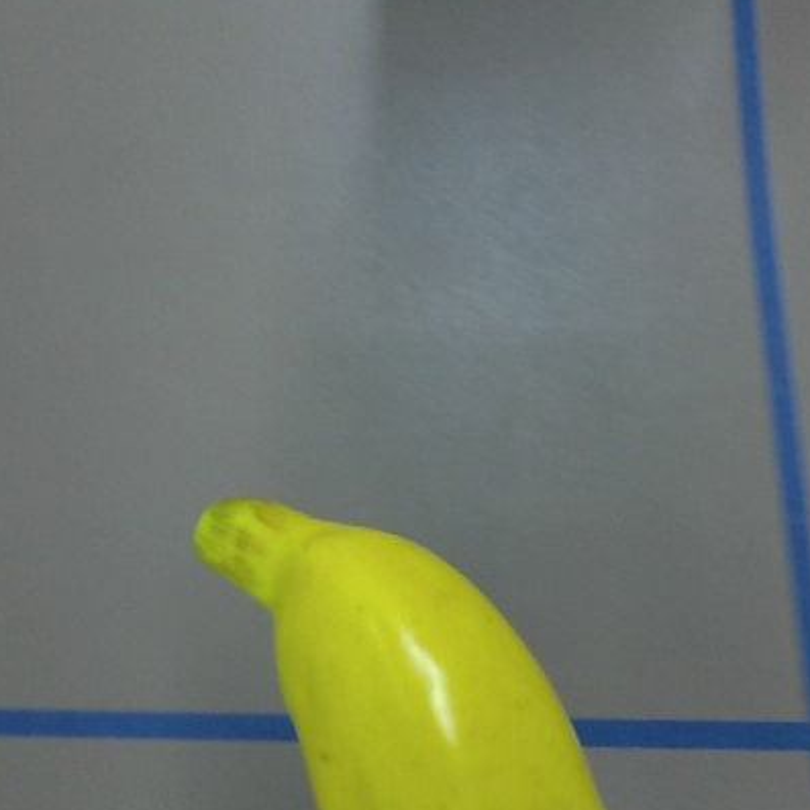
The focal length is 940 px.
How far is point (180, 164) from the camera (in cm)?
42.0
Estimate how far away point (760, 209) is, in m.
0.403
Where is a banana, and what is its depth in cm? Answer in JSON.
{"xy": [458, 800], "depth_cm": 12.3}
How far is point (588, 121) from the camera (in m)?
0.417
